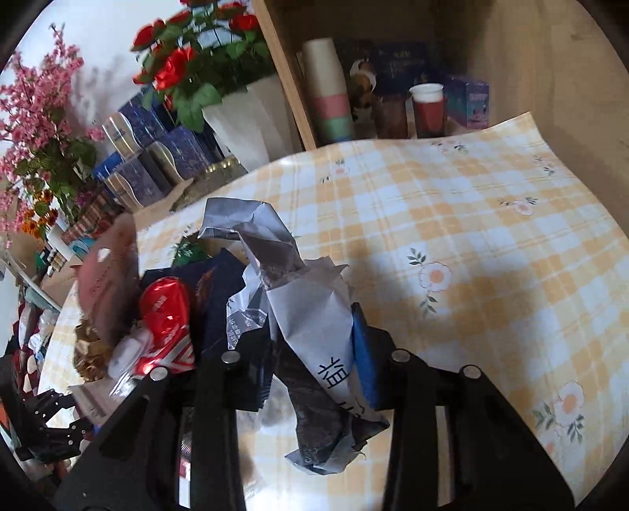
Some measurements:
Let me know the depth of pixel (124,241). 18.3 cm
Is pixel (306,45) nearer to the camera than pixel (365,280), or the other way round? pixel (365,280)
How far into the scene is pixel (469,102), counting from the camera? 36.3 cm
